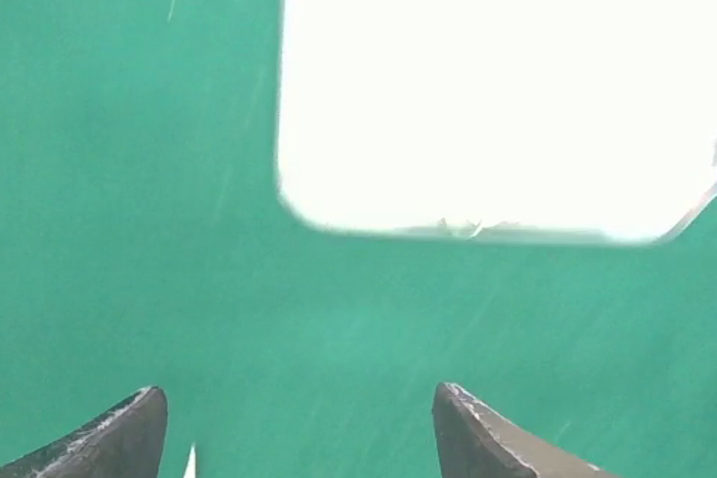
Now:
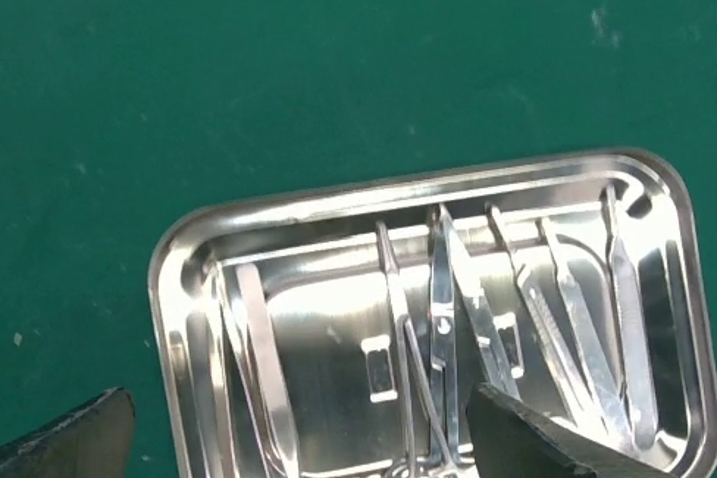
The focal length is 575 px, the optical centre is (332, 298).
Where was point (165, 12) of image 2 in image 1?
out of view
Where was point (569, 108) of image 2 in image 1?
out of view
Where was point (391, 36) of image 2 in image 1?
out of view
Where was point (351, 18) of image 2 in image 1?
out of view
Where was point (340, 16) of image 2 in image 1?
out of view
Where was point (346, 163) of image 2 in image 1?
out of view
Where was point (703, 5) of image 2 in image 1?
out of view
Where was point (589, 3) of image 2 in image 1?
out of view
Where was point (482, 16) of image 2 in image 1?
out of view
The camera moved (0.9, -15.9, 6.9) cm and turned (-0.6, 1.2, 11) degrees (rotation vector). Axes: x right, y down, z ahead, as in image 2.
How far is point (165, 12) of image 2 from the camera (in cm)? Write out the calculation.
Match in image 1: out of view, so can't triangulate
Estimated depth ≈ 25.6 cm
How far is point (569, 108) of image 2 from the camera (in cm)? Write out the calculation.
Match in image 1: out of view, so can't triangulate
Estimated depth ≈ 27.0 cm
